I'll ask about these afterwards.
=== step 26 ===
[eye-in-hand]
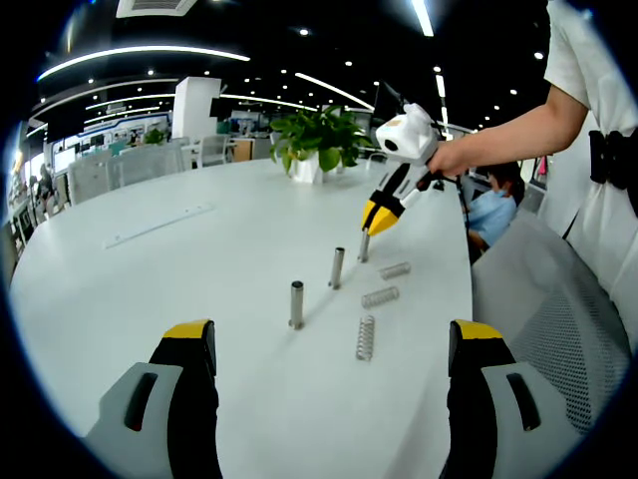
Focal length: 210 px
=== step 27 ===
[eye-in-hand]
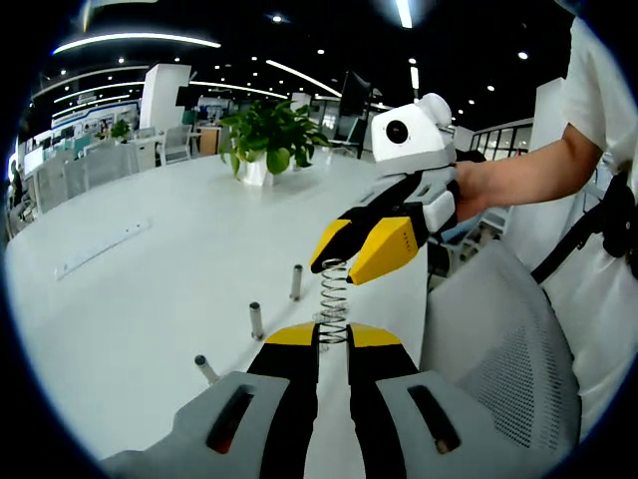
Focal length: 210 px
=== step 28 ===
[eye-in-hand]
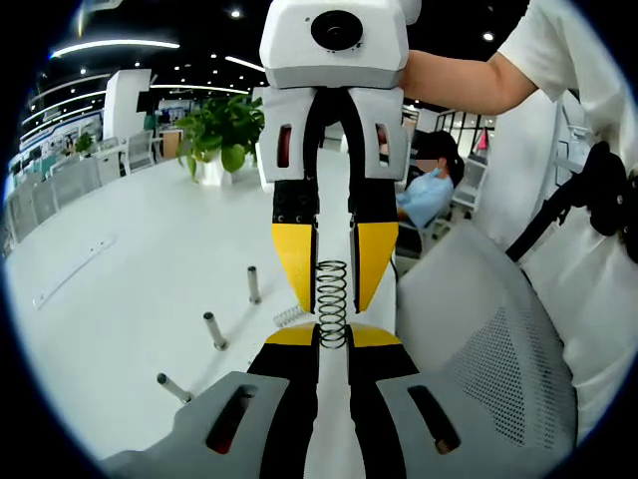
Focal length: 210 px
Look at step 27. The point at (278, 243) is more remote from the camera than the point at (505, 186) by 236 mm.
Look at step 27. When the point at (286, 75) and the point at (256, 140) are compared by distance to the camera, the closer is the point at (256, 140).
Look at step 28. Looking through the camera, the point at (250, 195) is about 588 mm away.
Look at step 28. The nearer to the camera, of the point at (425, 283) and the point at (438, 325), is the point at (438, 325).
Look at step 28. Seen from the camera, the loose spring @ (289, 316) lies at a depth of 253 mm.
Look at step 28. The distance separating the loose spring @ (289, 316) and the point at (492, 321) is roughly 248 mm.
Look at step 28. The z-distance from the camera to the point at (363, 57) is 71 mm.
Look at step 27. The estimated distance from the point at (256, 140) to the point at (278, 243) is 354 mm.
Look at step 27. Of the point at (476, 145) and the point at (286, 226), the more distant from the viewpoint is the point at (476, 145).
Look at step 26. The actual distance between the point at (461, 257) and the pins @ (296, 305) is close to 372 mm.
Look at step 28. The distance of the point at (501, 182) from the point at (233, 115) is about 2732 mm.
